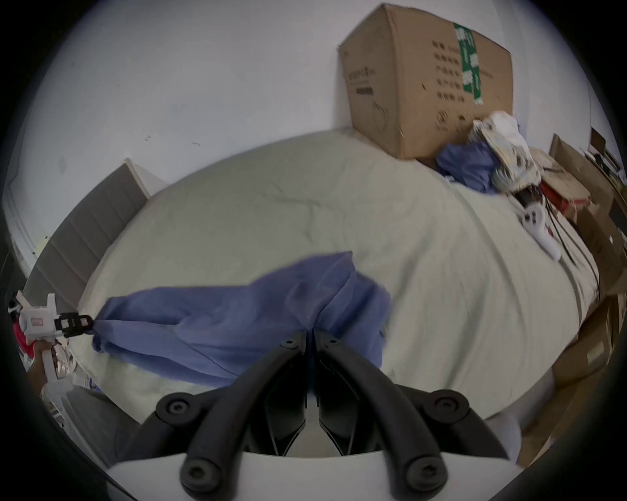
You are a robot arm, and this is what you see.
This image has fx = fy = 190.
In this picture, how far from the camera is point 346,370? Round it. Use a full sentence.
Point 346,370 appears at a camera distance of 0.07 m.
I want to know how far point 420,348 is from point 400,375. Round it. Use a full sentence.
The actual distance between point 420,348 and point 400,375 is close to 0.04 m.
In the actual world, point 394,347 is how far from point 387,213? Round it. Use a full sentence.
Going straight from point 394,347 to point 387,213 covers 0.22 m.
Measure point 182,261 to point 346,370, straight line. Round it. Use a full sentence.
distance from point 182,261 to point 346,370 is roughly 0.38 m
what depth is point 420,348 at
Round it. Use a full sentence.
The depth of point 420,348 is 0.16 m.
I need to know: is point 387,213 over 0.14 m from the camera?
Yes
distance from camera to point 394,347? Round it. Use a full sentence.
In this image, the depth of point 394,347 is roughly 0.16 m.
